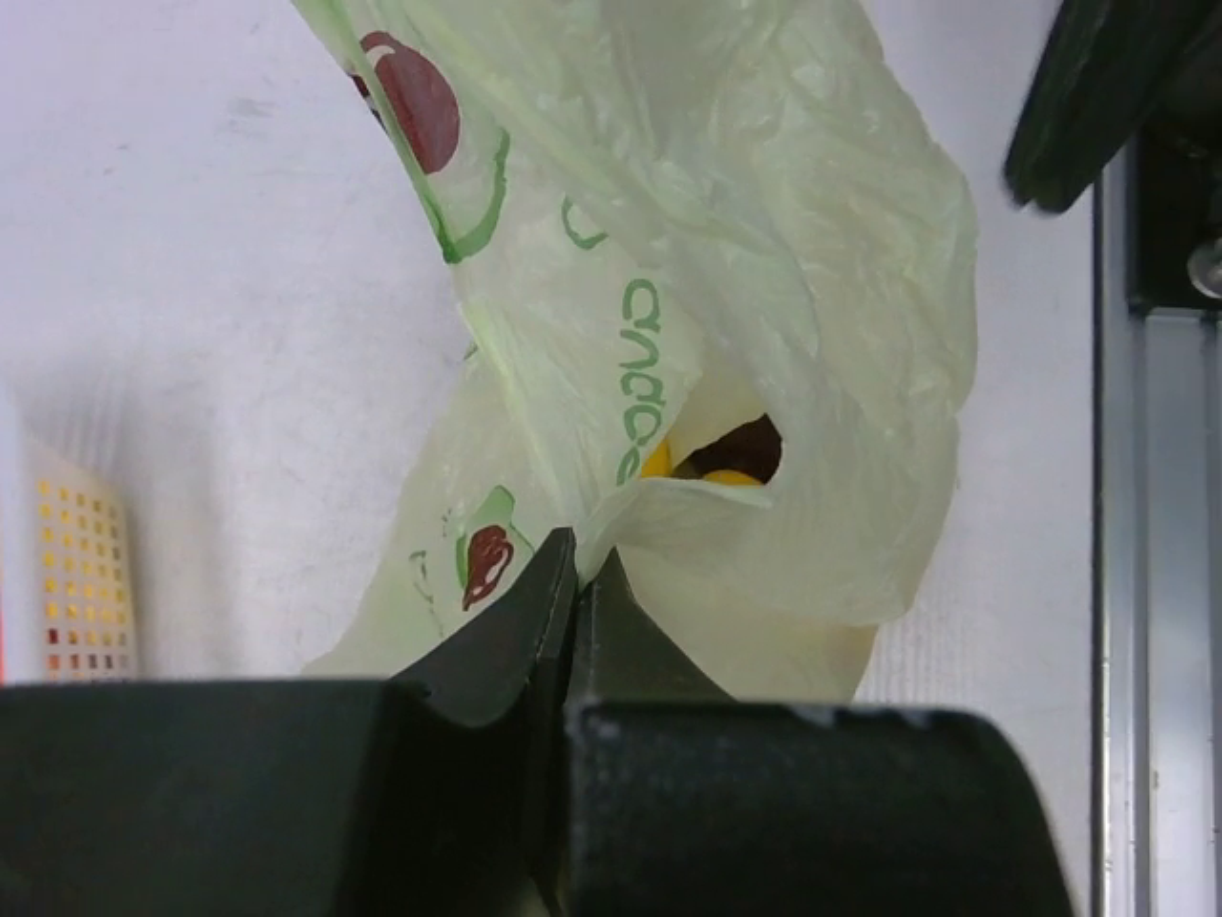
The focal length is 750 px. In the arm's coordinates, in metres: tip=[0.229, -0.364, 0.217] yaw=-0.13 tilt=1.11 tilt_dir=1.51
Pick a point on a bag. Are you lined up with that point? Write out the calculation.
Bag: pixel (783, 287)
Where the gripper would land if lowered vertically: (661, 602)
Offset right in the image ≈ 0.041 m
Offset up in the image ≈ 0.054 m
Image right, in the arm's axes = (cos(yaw), sin(yaw)) = (cos(-0.13), sin(-0.13)) = (0.992, -0.130)
Image up, in the arm's axes = (-sin(yaw), cos(yaw)) = (0.130, 0.992)
Move = offset right × image right + offset up × image up = 0.041 × (0.992, -0.130) + 0.054 × (0.130, 0.992) = (0.048, 0.048) m
Target = tip + move = (0.229, -0.364) + (0.048, 0.048) = (0.277, -0.316) m
Length of the move = √(0.048² + 0.048²) = 0.068 m
Lined up (within 0.02 m)? 0.068 ≥ 0.02, so no
